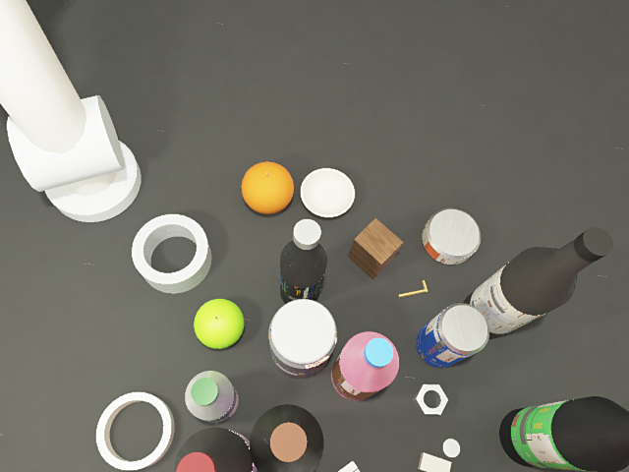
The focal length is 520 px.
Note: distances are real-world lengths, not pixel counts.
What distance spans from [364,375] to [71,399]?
0.410 metres

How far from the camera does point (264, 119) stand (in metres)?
0.898

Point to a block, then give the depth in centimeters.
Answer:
(374, 248), 74.1 centimeters

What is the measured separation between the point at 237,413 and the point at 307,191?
1.149 ft

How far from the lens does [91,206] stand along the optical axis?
2.558 ft

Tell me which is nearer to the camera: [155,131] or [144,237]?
[144,237]

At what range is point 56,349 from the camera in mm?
733

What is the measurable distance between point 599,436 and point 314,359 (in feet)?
1.010

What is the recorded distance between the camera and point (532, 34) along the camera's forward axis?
1.008 m

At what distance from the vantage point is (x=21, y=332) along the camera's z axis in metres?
0.739

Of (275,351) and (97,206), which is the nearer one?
(275,351)

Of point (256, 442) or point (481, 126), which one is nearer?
point (256, 442)

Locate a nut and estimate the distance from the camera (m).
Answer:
[438, 396], 0.728 m

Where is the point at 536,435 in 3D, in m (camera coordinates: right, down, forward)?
(0.264, 0.237, 0.622)

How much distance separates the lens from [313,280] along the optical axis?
2.130 ft

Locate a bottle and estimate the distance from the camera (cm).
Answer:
[211, 397], 58.6 cm

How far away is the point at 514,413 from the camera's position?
712 millimetres

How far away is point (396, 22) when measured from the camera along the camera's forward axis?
99.9 cm

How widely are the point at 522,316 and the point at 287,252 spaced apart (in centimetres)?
30.1

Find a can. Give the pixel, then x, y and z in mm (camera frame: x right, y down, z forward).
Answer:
(453, 335), at (173, 124, 651)

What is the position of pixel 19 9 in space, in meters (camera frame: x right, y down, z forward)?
(-0.290, -0.222, 0.513)
